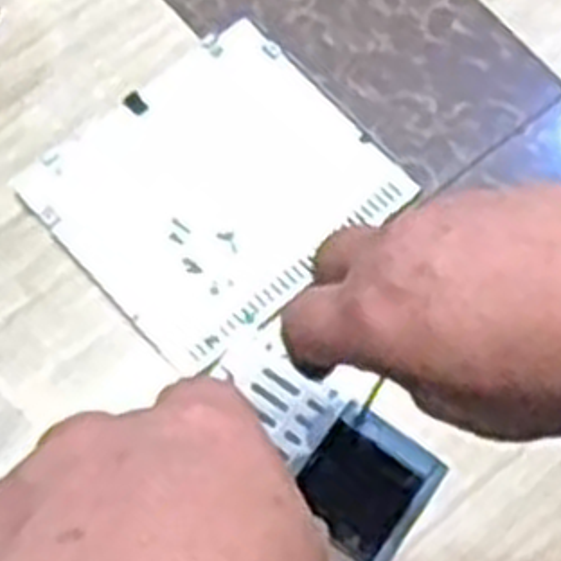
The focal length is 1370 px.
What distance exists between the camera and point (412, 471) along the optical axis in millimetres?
547

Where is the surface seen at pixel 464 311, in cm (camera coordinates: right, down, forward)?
(5.3, 0.9, 39.0)

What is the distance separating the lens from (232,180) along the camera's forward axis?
0.808 meters

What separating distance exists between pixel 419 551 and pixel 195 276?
0.202 meters

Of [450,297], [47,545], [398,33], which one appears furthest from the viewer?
[398,33]

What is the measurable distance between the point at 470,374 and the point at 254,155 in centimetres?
44.3

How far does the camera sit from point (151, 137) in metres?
0.818

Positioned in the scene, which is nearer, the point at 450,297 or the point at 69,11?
the point at 450,297

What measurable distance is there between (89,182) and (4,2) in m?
0.136

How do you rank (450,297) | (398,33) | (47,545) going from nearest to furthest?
1. (47,545)
2. (450,297)
3. (398,33)

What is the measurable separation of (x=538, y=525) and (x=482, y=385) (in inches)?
14.38

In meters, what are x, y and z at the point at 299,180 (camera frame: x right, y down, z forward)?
(0.011, -0.059, 0.809)

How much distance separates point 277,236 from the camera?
2.602 feet

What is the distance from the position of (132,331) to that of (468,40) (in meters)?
0.278

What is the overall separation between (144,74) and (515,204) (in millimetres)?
468

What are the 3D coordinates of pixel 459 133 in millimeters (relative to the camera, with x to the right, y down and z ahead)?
(108, -88, 823)

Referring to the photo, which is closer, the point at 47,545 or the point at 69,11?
the point at 47,545

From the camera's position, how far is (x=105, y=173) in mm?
807

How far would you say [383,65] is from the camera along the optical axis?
0.841 metres

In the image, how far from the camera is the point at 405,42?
2.779 ft

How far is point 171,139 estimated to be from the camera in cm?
81.8

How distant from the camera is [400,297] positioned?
402 millimetres

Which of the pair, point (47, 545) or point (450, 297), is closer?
point (47, 545)
